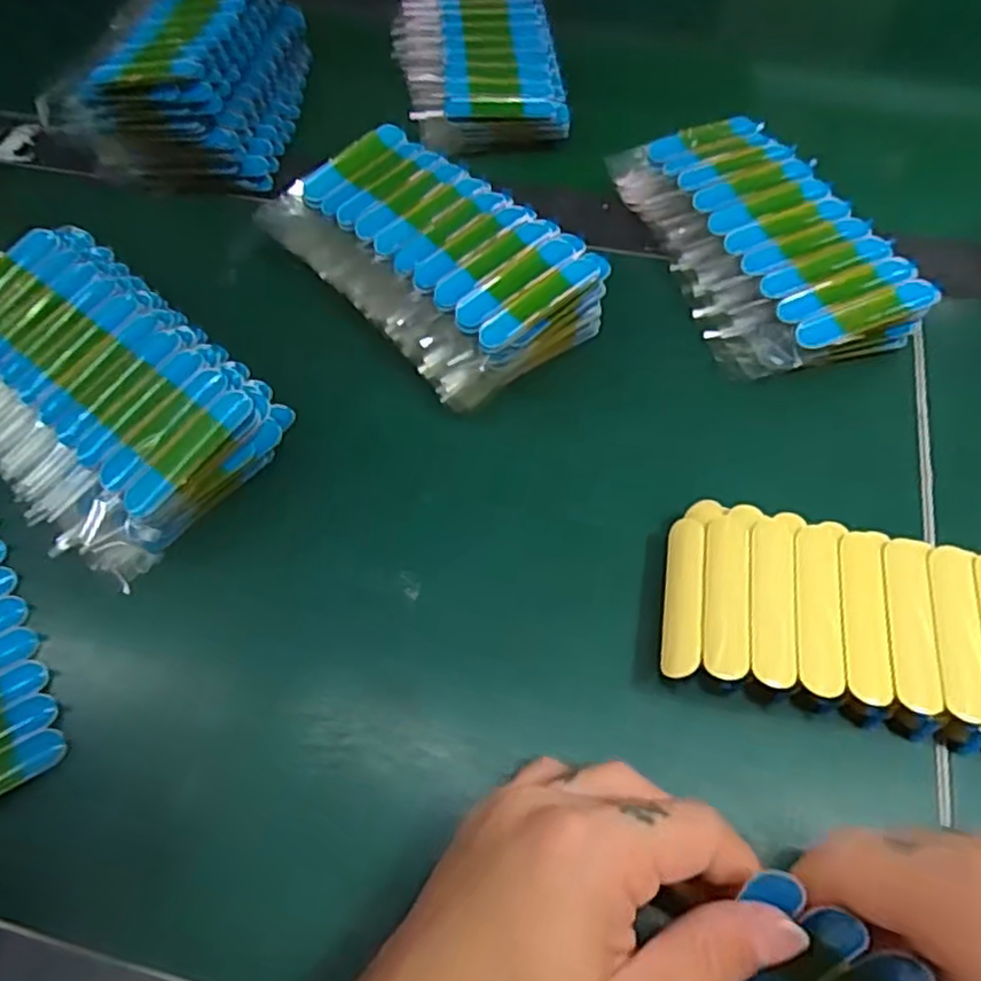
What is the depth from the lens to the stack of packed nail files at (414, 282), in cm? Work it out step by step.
Edges: (339, 151), (552, 358)
True size across the line of sight ≈ 14.1 cm
Size in the image = √((552 - 339)² + (358 - 151)²) = 297 px
Focal length ≈ 750 px
Depth = focal length · true size / size in the image = 750 · 14.1 / 297 = 35.6 cm
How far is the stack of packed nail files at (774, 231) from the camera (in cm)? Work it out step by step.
Edges: (648, 143), (859, 356)
True size across the line of sight ≈ 14.5 cm
Size in the image = √((859 - 648)² + (356 - 143)²) = 300 px
Depth = focal length · true size / size in the image = 750 · 14.5 / 300 = 36.2 cm
